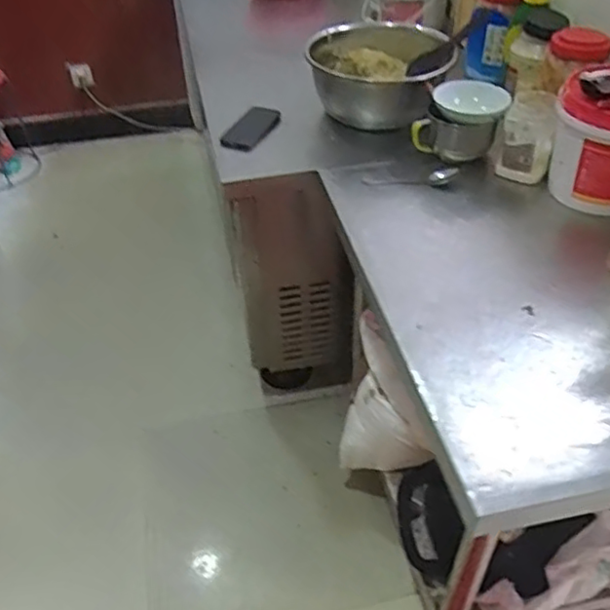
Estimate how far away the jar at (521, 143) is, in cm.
119.2
